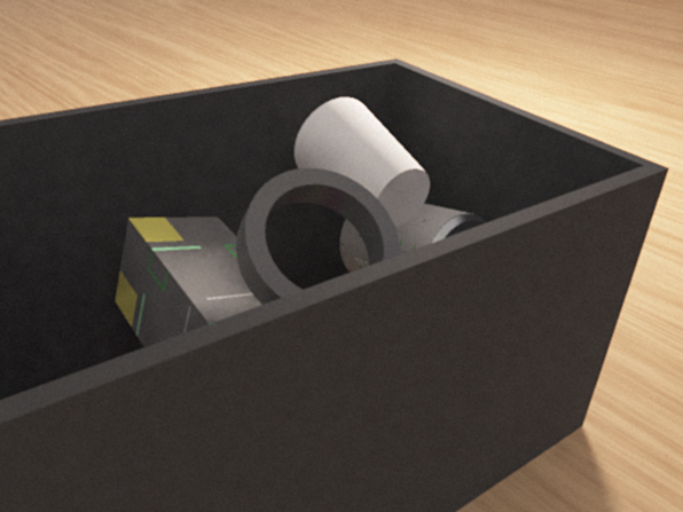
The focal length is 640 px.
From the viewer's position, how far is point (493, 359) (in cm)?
35.4

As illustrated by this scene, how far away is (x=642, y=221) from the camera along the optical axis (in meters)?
0.38

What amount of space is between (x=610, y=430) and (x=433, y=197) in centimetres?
23.5

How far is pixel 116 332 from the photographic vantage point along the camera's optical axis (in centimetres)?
50.4

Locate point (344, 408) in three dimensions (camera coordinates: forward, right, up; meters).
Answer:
(0.293, 0.001, -0.070)

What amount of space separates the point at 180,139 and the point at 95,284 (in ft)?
0.41

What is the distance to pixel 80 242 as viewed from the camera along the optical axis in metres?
0.45

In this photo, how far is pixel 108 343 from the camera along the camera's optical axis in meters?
0.50

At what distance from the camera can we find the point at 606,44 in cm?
154.7

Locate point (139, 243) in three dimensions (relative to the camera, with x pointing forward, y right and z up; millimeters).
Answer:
(430, -134, 8)

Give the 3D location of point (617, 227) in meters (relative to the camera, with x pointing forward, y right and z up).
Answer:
(0.368, 0.162, 0.017)

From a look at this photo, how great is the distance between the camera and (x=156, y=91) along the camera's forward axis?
1123 mm

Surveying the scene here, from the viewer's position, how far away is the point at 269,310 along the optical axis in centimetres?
24.4

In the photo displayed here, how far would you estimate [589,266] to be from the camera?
371 mm
